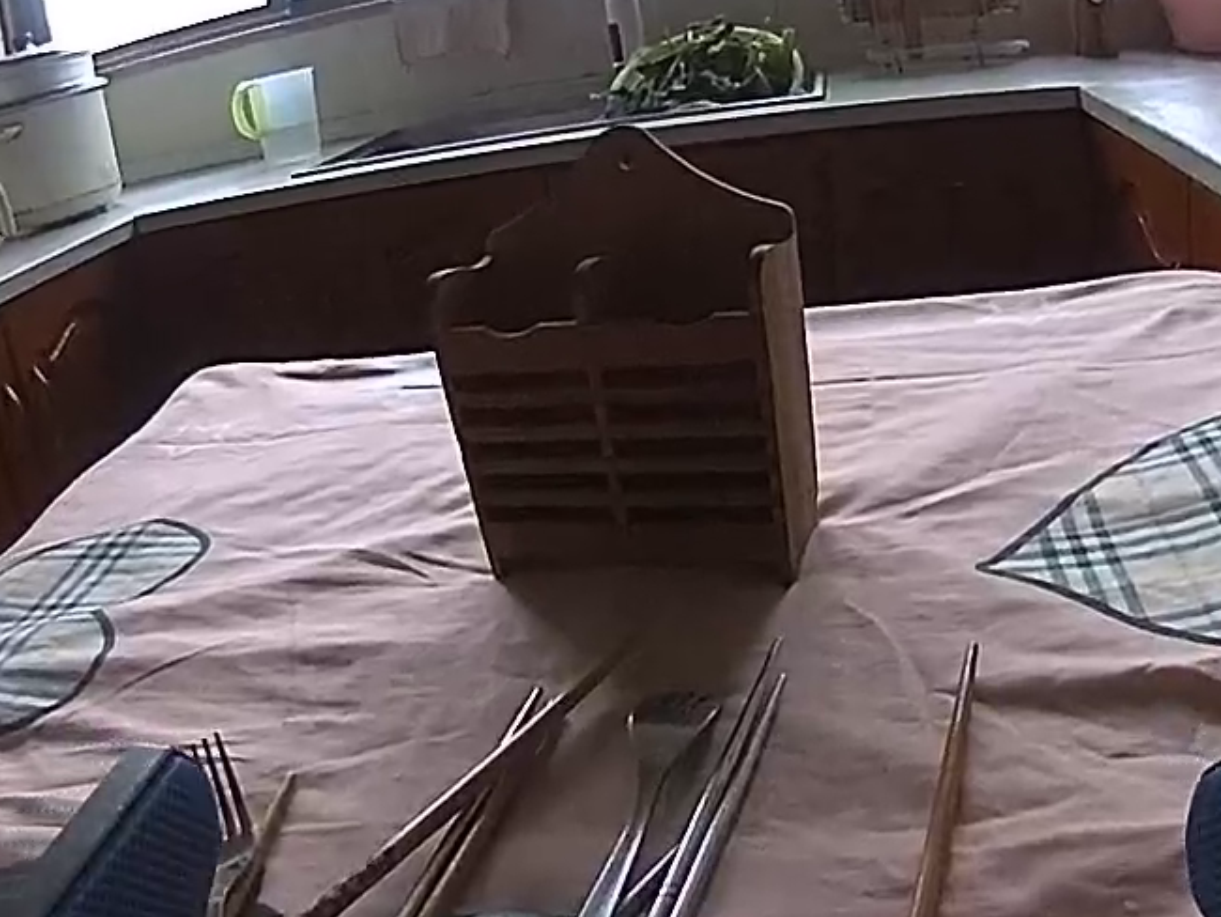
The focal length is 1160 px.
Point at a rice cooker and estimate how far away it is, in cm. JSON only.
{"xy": [32, 108], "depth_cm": 164.6}
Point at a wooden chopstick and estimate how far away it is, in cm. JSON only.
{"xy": [951, 769], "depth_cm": 34.2}
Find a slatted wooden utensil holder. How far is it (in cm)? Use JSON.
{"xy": [628, 361], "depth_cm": 46.3}
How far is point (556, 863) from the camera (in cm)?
33.4
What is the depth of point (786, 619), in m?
0.452
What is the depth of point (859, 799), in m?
0.341
